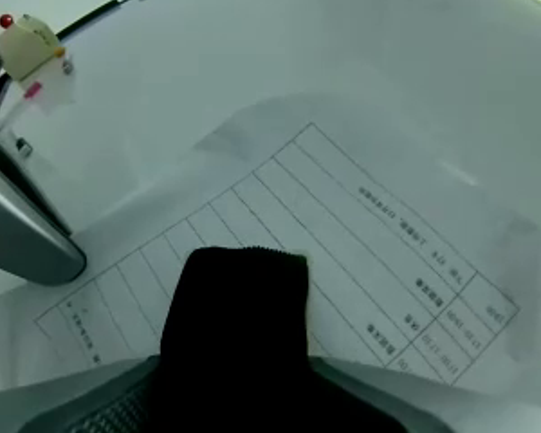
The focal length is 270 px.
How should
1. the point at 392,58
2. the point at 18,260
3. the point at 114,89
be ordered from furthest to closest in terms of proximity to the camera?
the point at 114,89
the point at 392,58
the point at 18,260

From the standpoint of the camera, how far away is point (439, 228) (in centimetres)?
13.1

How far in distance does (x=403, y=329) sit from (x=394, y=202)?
0.064 metres

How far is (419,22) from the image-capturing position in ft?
0.803

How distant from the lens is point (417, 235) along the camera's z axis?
13.1 cm

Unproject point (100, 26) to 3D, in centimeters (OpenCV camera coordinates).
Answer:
(-35.0, -41.3, 44.3)

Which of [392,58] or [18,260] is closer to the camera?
[18,260]

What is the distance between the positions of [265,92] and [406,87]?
108mm

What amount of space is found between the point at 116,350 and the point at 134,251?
0.056 m

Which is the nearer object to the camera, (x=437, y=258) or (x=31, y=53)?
(x=437, y=258)

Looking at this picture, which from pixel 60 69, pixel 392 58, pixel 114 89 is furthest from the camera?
pixel 60 69

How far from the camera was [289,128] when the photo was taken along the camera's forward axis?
0.179m

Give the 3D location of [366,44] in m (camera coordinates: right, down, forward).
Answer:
(0.093, -0.158, 0.227)

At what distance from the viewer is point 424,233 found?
131 mm

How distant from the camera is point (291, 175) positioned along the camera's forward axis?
158mm

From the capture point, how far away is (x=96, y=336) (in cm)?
11.8

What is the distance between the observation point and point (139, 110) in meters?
0.223

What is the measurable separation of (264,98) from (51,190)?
19.6cm

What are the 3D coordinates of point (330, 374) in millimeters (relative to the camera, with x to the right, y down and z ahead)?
(19, 47, 76)

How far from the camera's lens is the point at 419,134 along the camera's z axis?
164 millimetres

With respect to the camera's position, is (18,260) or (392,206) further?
(392,206)

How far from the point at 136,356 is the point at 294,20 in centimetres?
34.2

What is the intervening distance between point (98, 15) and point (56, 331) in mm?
742
